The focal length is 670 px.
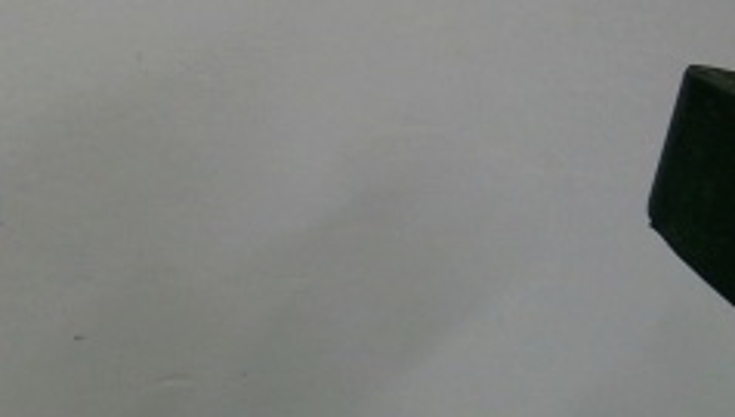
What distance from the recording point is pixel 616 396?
0.582 feet

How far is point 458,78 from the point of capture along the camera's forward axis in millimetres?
215

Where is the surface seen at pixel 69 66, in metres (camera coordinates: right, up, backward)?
(-0.090, 0.043, -0.190)

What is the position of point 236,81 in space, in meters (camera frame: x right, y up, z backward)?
(-0.040, 0.039, -0.199)

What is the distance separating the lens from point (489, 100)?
0.21m

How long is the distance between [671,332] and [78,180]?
0.16 m

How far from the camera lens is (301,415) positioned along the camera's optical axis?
16.0 cm

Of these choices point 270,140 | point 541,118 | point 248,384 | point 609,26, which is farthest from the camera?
point 609,26

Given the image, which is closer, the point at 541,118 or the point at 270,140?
the point at 270,140

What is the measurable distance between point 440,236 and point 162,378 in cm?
8.1

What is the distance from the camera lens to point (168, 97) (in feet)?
0.63

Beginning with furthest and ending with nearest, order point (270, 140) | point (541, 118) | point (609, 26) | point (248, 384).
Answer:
point (609, 26), point (541, 118), point (270, 140), point (248, 384)

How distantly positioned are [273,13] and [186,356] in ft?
0.37

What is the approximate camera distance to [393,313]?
6.91 inches

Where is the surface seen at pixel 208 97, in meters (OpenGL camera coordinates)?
(-0.048, 0.033, -0.194)

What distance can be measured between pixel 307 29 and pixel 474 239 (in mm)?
85

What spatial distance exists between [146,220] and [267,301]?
39 mm

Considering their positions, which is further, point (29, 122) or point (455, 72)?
point (455, 72)

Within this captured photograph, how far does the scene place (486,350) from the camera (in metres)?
0.18

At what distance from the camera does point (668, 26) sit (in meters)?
0.24

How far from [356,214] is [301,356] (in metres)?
0.04

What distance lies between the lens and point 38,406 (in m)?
0.15

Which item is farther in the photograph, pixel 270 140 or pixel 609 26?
pixel 609 26
